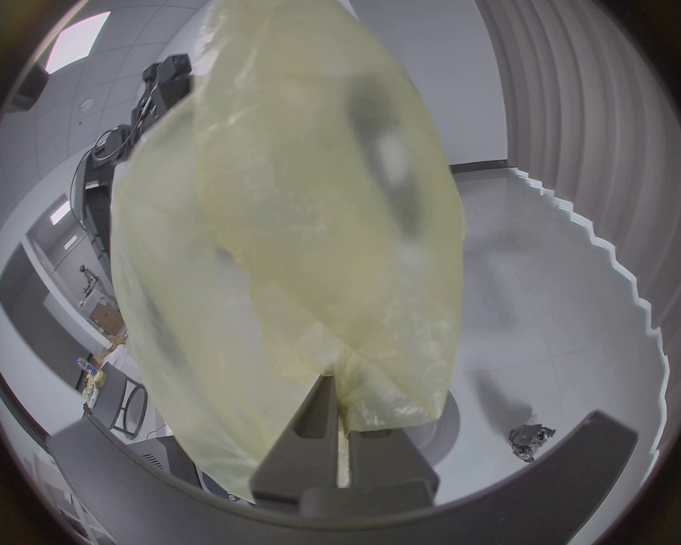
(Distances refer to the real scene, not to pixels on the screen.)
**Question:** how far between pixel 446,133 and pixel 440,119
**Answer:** Roughly 0.5 ft

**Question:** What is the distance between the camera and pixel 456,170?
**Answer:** Roughly 4.9 ft

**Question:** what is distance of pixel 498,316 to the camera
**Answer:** Roughly 1.8 ft

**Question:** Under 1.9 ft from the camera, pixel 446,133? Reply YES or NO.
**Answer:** NO

